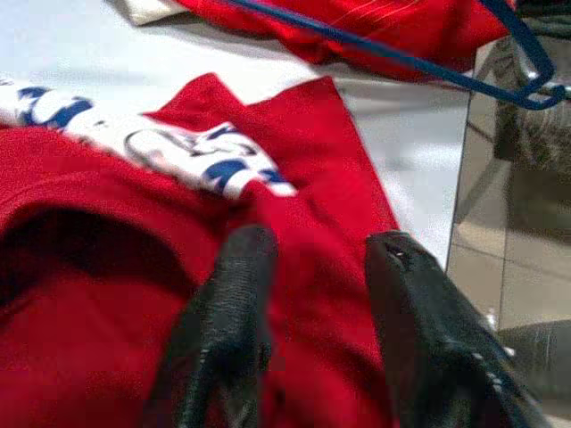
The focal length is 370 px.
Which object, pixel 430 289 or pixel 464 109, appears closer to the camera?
pixel 430 289

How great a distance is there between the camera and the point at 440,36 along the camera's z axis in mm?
241

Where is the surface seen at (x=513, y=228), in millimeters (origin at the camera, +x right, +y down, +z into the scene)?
(614, 40, 992)

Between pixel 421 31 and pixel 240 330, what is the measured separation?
24.6cm

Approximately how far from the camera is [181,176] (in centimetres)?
14.0

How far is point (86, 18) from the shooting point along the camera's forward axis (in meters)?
0.325

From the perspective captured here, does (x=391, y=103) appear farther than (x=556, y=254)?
No

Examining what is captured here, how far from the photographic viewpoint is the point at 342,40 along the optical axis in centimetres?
24.6

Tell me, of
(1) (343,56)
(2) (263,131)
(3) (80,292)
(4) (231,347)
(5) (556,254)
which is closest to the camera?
(4) (231,347)

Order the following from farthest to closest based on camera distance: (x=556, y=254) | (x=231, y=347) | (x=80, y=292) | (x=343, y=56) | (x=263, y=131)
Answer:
1. (x=556, y=254)
2. (x=343, y=56)
3. (x=263, y=131)
4. (x=80, y=292)
5. (x=231, y=347)

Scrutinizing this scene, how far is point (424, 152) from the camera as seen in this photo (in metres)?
0.216

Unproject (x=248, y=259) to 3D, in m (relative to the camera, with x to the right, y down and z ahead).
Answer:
(-0.009, 0.010, 0.076)

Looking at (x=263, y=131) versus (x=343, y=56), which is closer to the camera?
(x=263, y=131)

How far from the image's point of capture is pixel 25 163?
0.139 meters

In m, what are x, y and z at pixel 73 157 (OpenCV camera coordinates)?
(-0.085, -0.022, 0.142)

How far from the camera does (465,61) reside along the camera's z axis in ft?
0.829

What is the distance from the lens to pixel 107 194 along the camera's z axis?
129 mm

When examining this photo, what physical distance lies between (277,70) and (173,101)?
0.268 ft

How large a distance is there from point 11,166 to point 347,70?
21.1 centimetres

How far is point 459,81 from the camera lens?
239 mm

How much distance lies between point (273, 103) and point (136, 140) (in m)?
0.117

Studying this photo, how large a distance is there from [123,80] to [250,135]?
141mm

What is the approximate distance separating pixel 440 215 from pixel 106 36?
30.5cm
